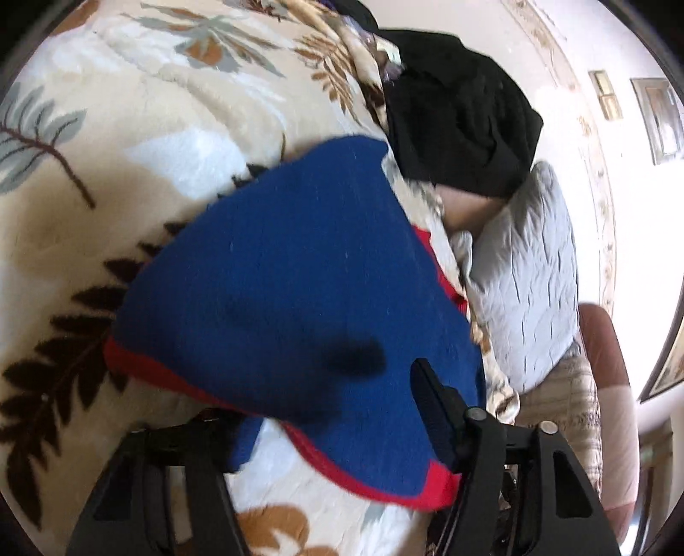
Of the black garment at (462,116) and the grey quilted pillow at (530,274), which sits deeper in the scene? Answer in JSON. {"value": "grey quilted pillow"}
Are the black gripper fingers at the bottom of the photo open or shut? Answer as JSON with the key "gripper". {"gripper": "open"}
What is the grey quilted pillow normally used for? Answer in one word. Resting
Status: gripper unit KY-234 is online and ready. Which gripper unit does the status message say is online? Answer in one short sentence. The gripper unit online is KY-234.
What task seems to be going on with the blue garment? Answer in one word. Folding
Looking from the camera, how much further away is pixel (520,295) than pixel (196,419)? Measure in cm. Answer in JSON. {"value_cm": 34.1}
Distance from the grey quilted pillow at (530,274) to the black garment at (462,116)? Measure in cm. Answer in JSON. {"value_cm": 31.7}
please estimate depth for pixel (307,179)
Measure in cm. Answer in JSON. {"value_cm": 14.1}
